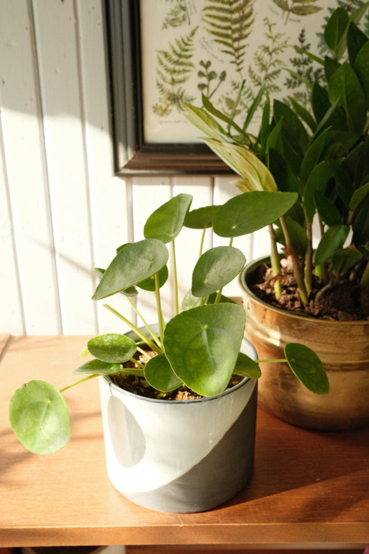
If I'm looking through this camera, how far away is the round green leaf @ column 205, row 345?
(A) 42.6 inches (B) 25.0 inches

B

What's the distance from my viewpoint to the pilea peperomioides plant @ column 176, row 338?
(A) 24.9 inches (B) 12.6 inches (C) 3.3 inches (D) 6.4 inches

A

Between the potted houseplant @ column 170, row 366 and point column 289, row 54, which is further from where the shot was taken?
(A) point column 289, row 54 (B) the potted houseplant @ column 170, row 366

A

Which object, point column 310, row 427 or the pot rim @ column 176, row 401, has more distance to the camera?
(A) point column 310, row 427 (B) the pot rim @ column 176, row 401

A

Find the depth of the grey and white planter @ column 180, row 446.
(A) 40.5 inches (B) 27.8 inches

B

